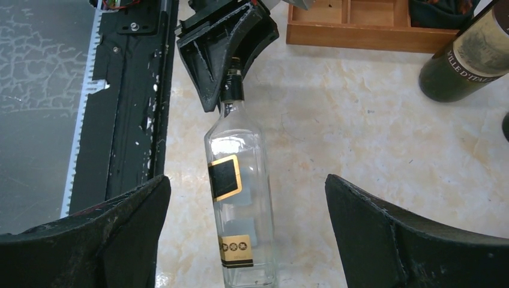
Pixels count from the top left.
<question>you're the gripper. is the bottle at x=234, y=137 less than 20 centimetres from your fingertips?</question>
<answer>yes</answer>
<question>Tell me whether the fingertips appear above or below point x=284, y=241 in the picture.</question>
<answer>above</answer>
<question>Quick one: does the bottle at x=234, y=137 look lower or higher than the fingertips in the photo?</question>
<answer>higher</answer>
